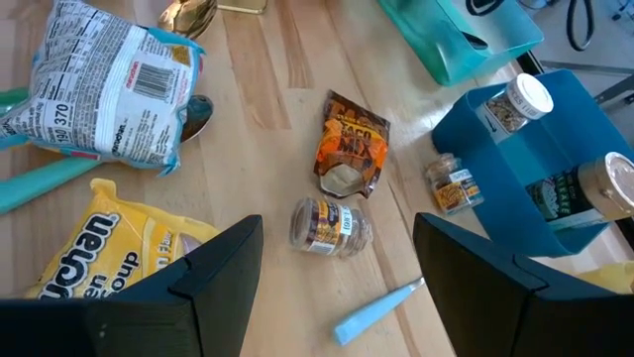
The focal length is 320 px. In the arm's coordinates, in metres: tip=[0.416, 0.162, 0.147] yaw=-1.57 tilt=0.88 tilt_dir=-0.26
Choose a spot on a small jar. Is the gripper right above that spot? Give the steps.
Small jar: at (330, 227)
Where the gripper would land: (267, 292)
Error right in the picture ≈ 0.038 m
Error up in the picture ≈ 0.043 m
Picture right, in the arm's axes = (cos(yaw), sin(yaw)) = (cos(-1.57), sin(-1.57)) = (0.001, -1.000)
Picture up, in the arm's axes = (-sin(yaw), cos(yaw)) = (1.000, 0.001)
Move = error right × picture right + error up × picture up = 0.038 × (0.001, -1.000) + 0.043 × (1.000, 0.001) = (0.043, -0.038) m
New position = tip + move = (0.416, 0.162) + (0.043, -0.038) = (0.459, 0.124) m
Distance to move = √(0.043² + (-0.038)²) = 0.057 m
Lined up (within 0.02 m)? 0.057 ≥ 0.02, so no
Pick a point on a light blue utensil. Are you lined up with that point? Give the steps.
Light blue utensil: at (381, 309)
Where the gripper would land: (267, 292)
Error right in the picture ≈ 0.094 m
Error up in the picture ≈ -0.010 m
Picture right, in the arm's axes = (cos(yaw), sin(yaw)) = (cos(-1.57), sin(-1.57)) = (0.001, -1.000)
Picture up, in the arm's axes = (-sin(yaw), cos(yaw)) = (1.000, 0.001)
Move = error right × picture right + error up × picture up = 0.094 × (0.001, -1.000) + (-0.010) × (1.000, 0.001) = (-0.010, -0.094) m
New position = tip + move = (0.416, 0.162) + (-0.010, -0.094) = (0.406, 0.068) m
Distance to move = √((-0.010)² + (-0.094)²) = 0.095 m
Lined up (within 0.02 m)? 0.095 ≥ 0.02, so no
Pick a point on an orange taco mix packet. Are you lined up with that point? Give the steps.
Orange taco mix packet: at (346, 144)
Where the gripper would land: (267, 292)
Error right in the picture ≈ 0.062 m
Error up in the picture ≈ 0.133 m
Picture right, in the arm's axes = (cos(yaw), sin(yaw)) = (cos(-1.57), sin(-1.57)) = (0.001, -1.000)
Picture up, in the arm's axes = (-sin(yaw), cos(yaw)) = (1.000, 0.001)
Move = error right × picture right + error up × picture up = 0.062 × (0.001, -1.000) + 0.133 × (1.000, 0.001) = (0.133, -0.062) m
New position = tip + move = (0.416, 0.162) + (0.133, -0.062) = (0.549, 0.100) m
Distance to move = √(0.133² + (-0.062)²) = 0.147 m
Lined up (within 0.02 m)? 0.147 ≥ 0.02, so no
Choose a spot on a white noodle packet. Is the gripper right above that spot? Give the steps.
White noodle packet: at (104, 84)
Where the gripper would land: (267, 292)
Error right in the picture ≈ -0.123 m
Error up in the picture ≈ 0.111 m
Picture right, in the arm's axes = (cos(yaw), sin(yaw)) = (cos(-1.57), sin(-1.57)) = (0.001, -1.000)
Picture up, in the arm's axes = (-sin(yaw), cos(yaw)) = (1.000, 0.001)
Move = error right × picture right + error up × picture up = -0.123 × (0.001, -1.000) + 0.111 × (1.000, 0.001) = (0.111, 0.123) m
New position = tip + move = (0.416, 0.162) + (0.111, 0.123) = (0.527, 0.285) m
Distance to move = √(0.111² + 0.123²) = 0.166 m
Lined up (within 0.02 m)? 0.166 ≥ 0.02, so no
